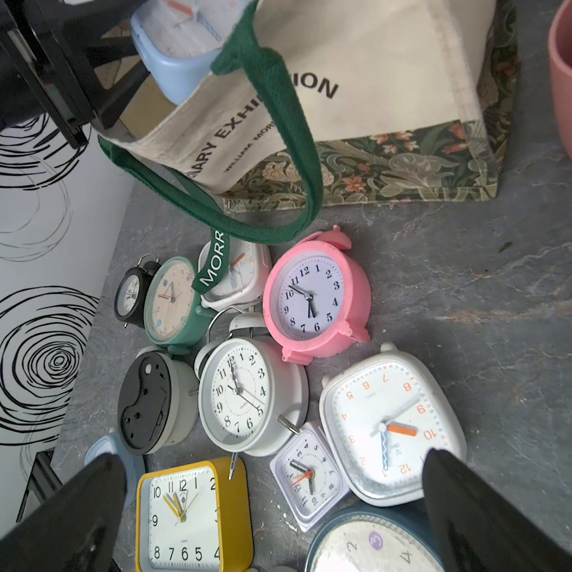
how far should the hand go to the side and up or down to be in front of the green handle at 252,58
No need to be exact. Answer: left 0.01 m, up 0.11 m
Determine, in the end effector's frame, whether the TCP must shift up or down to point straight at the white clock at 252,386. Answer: down
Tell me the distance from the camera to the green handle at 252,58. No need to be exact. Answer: 0.16 m
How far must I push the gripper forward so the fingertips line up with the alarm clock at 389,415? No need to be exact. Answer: 0.11 m
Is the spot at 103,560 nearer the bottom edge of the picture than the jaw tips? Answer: yes
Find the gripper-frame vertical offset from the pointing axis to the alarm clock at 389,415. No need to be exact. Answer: down 0.10 m
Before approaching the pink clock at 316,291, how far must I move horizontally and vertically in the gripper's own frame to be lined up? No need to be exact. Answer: right 0.04 m, down 0.06 m
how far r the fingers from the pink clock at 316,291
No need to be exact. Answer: 0.23 m
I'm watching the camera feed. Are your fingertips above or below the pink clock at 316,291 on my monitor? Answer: below
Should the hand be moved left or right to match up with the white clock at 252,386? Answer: left
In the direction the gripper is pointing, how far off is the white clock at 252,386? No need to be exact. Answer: 0.18 m
